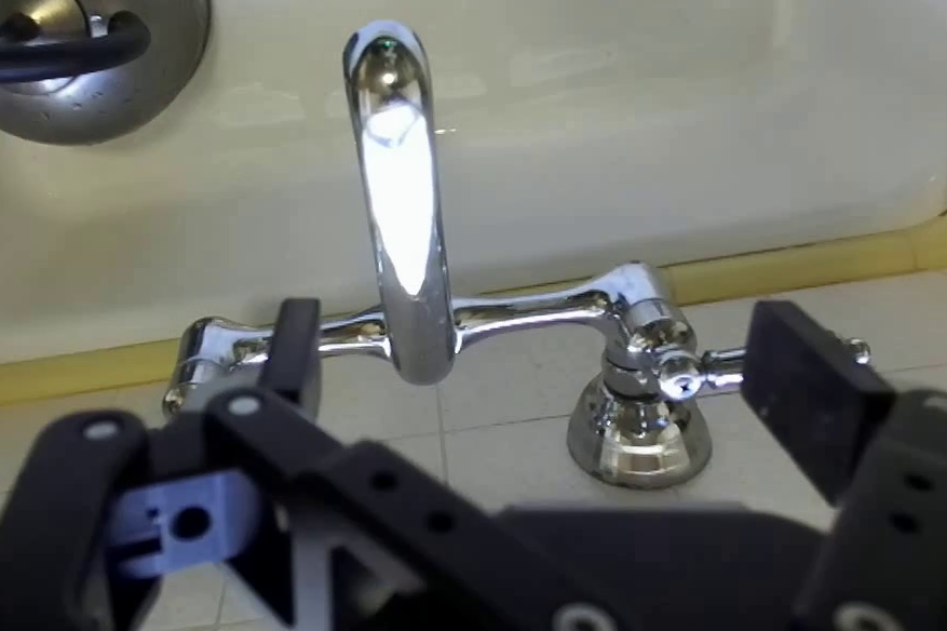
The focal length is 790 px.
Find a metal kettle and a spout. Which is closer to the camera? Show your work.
Metal kettle: at (52, 11), depth ≈ 47.2 cm
Spout: at (382, 56), depth ≈ 25.3 cm
Depths: 25.3 < 47.2
Answer: spout
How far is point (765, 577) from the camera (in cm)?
8.5
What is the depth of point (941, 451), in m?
0.100
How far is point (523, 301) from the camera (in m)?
0.373
